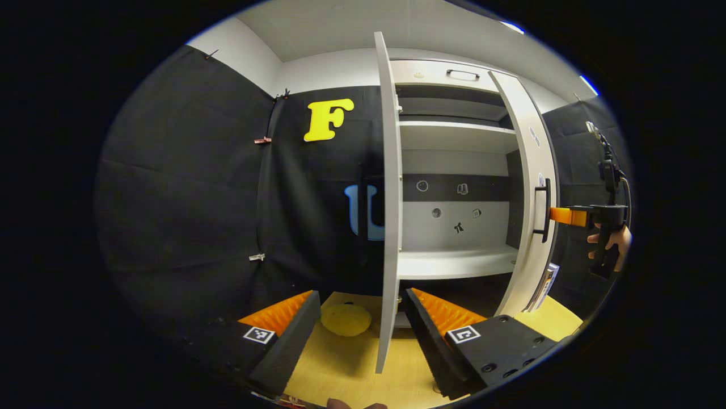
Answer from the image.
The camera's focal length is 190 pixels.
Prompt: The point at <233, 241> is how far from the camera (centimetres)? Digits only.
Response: 72.4

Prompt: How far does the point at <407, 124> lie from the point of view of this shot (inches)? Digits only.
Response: 18.0

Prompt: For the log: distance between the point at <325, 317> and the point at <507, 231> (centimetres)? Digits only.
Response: 91.6

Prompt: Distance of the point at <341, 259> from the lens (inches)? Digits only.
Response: 39.7

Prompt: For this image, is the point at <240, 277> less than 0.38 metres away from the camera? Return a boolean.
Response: False

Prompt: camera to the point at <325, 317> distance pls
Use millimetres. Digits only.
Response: 635

